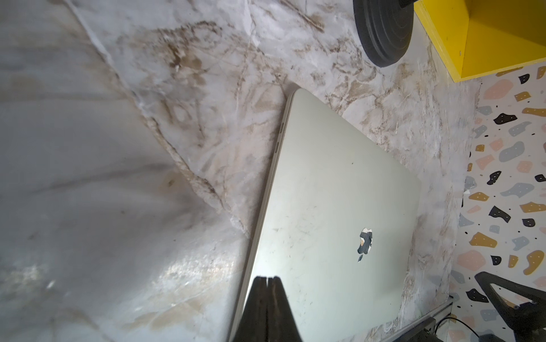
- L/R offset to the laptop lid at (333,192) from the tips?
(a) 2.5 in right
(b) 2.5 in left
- a
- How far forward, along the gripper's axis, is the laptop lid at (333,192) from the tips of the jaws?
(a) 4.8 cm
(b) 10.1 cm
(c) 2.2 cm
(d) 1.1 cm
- b
